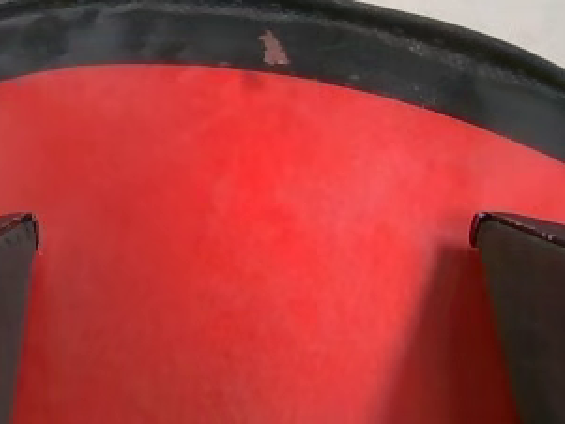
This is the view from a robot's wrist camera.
Q1. how far the point at <259, 323> from the red fabric at <235, 173>
A1. 2.4 cm

Q2. What's the straight distance from the point at <243, 246> over to the point at <151, 96>?
Options: 3.1 cm | 5.6 cm
A2. 3.1 cm

Q3. Distance, the point at <438, 282> to the point at <320, 246>?
Options: 1.7 cm | 3.3 cm
A3. 1.7 cm

Q4. What's the camera's distance to the red fabric at <235, 173>?
Options: 22.9 cm | 46.1 cm | 11.4 cm
A4. 11.4 cm

Q5. If I drew a straight line from the point at <2, 226> to the point at <344, 222>, how long would it be?
Options: 4.9 cm | 3.2 cm
A5. 4.9 cm

